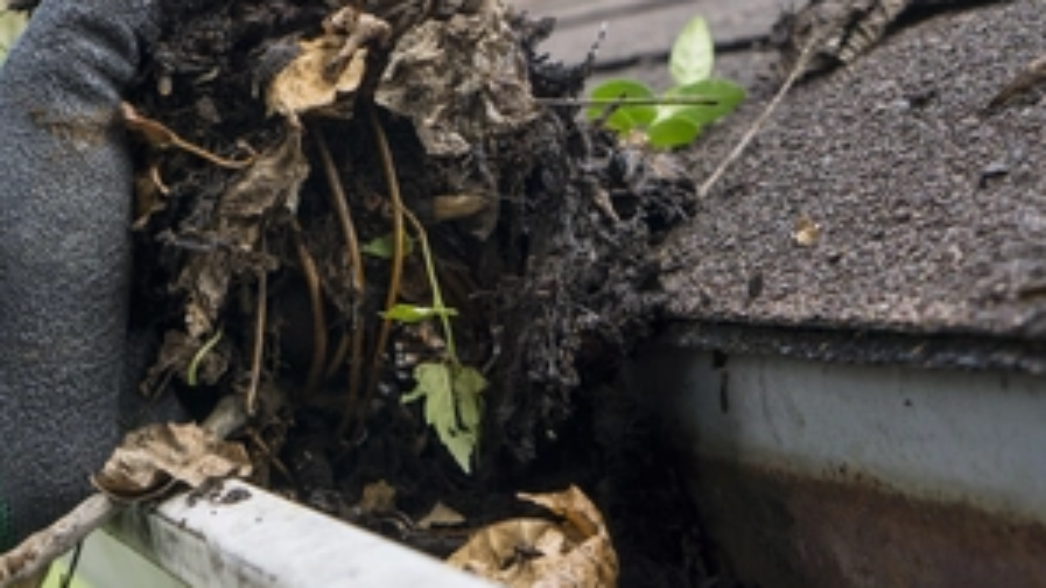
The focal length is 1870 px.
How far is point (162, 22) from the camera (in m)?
0.45
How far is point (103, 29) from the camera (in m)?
0.44
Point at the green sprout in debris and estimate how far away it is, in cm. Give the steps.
Pixel: (442, 372)
Edge pixels: (407, 215), (467, 470)
Apparent size = sqrt((467 - 407)**2 + (470 - 215)**2) = 262 px
Real size ~ 6.0 cm
Distance from the camera = focal length * real size / apparent size = 1870 * 6.0 / 262 = 42.8 cm
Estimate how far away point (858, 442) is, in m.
0.36
